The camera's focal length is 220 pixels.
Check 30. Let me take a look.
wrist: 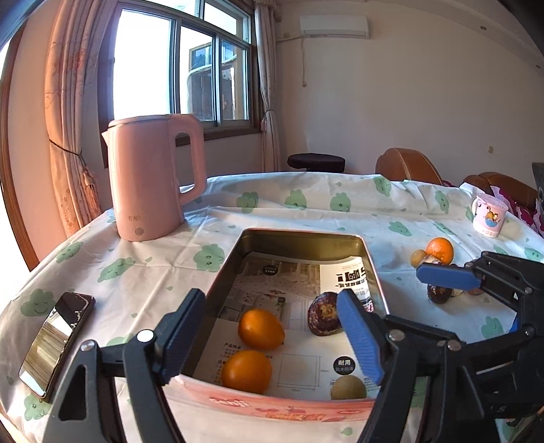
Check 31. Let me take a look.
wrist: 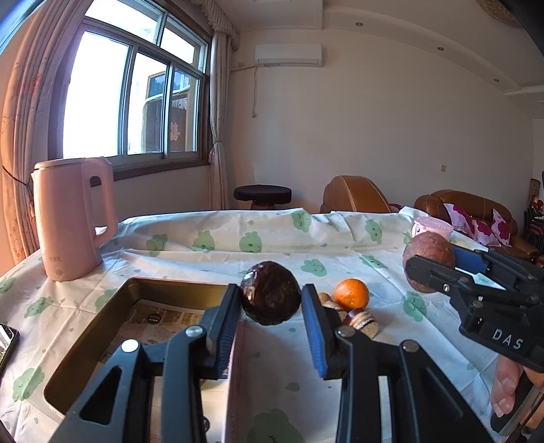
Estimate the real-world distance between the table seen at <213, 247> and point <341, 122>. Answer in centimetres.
approx. 238 centimetres
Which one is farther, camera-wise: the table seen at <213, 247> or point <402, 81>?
point <402, 81>
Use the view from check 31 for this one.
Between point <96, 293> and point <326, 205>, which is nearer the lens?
point <96, 293>
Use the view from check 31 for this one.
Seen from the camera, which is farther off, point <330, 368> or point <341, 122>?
point <341, 122>
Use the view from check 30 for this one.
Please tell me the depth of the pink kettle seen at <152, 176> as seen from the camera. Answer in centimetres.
approx. 32 centimetres
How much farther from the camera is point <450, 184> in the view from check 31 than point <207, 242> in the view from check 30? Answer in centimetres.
183 centimetres
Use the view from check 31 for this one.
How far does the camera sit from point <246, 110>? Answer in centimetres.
approx. 238 centimetres
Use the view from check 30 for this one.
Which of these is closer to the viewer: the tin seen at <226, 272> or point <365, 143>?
the tin seen at <226, 272>
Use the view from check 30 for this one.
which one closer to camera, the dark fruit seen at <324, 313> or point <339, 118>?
the dark fruit seen at <324, 313>
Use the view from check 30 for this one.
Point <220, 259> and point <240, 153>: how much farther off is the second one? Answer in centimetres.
approx. 167 centimetres
